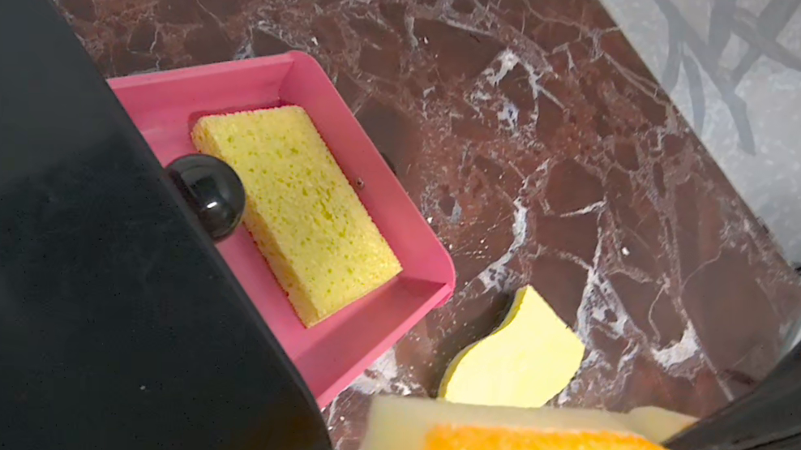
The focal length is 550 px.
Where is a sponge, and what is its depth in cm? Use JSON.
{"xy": [316, 235], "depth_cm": 31.0}
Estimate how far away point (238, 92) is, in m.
0.326
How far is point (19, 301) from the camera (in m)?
0.133
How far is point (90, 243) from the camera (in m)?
0.144
